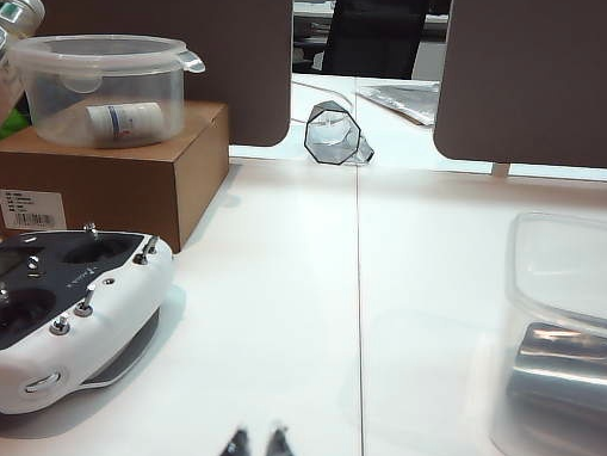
- Farther one, the cardboard box @ x=115, y=174 or the white remote controller @ x=36, y=322?
- The cardboard box
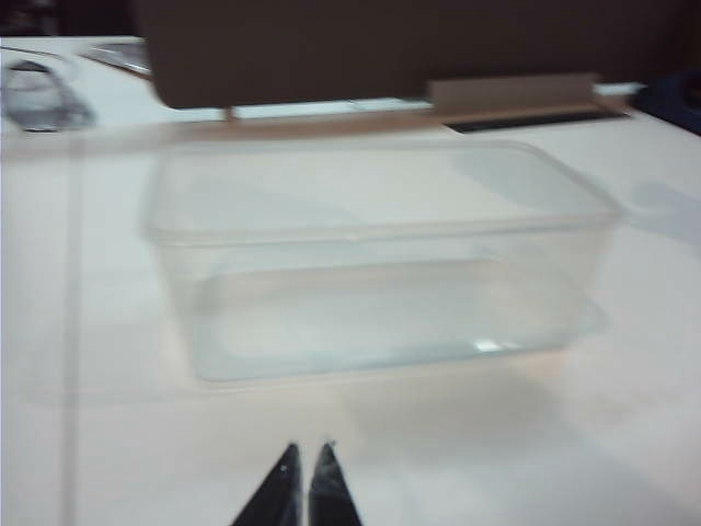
- Farther one, the box @ x=372, y=258 or the spot at pixel x=556, y=116?
- The spot at pixel x=556, y=116
